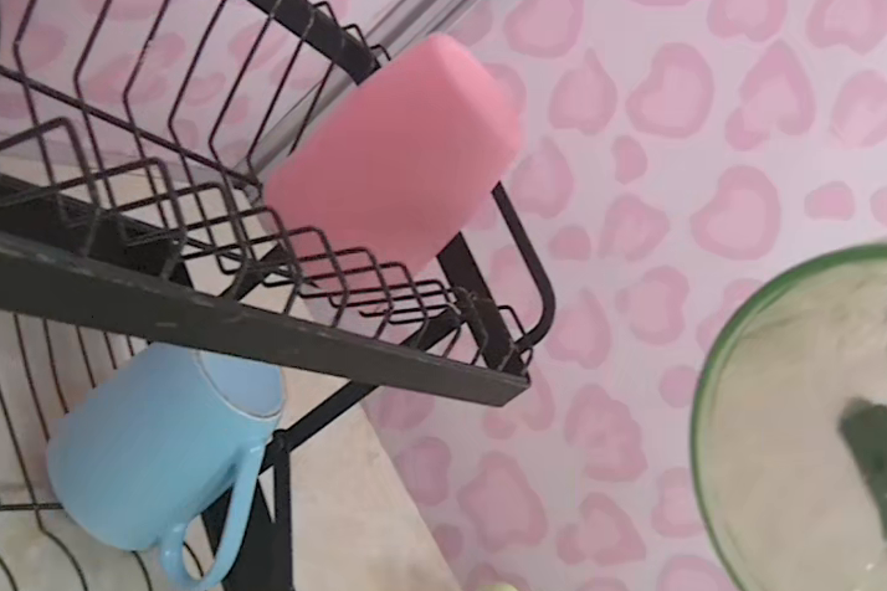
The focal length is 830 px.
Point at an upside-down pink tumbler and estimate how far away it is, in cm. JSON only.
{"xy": [399, 150], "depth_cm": 34.7}
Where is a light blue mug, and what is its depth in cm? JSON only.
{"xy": [148, 473], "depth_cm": 40.5}
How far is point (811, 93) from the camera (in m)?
0.65
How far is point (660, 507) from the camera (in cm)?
73.0
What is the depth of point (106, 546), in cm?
43.2
